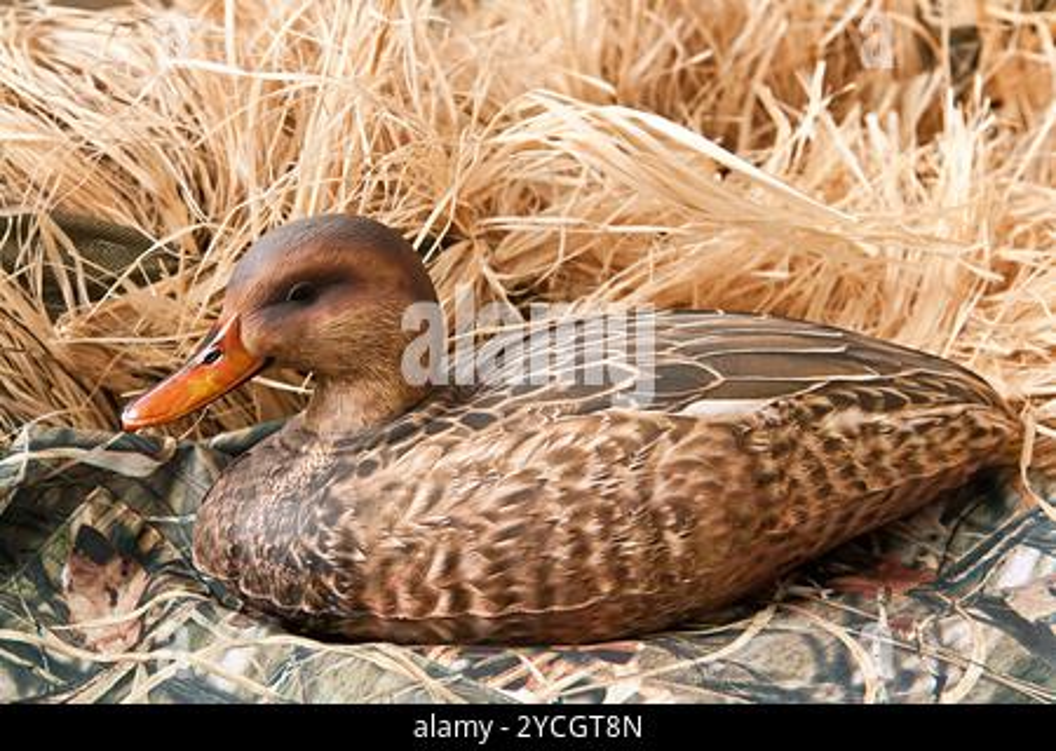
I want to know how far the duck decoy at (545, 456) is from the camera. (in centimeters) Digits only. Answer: 103.6
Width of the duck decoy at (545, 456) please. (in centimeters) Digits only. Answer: 13.6
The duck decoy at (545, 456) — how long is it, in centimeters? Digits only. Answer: 39.0
